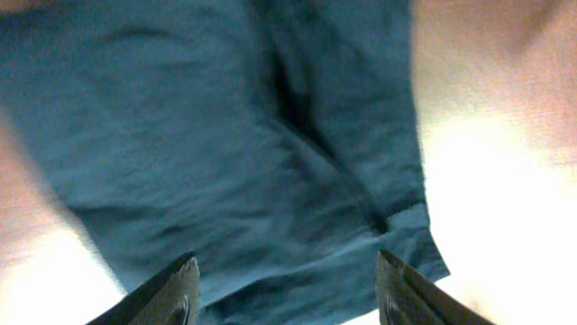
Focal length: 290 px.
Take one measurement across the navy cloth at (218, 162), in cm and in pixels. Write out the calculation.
Actual span ~ 29.7 cm
Endpoints: (36, 162), (419, 162)
Span in pixels = 419 - 36 = 383 px
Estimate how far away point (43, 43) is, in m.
0.17
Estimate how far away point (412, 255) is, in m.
0.29
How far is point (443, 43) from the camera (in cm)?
24.2
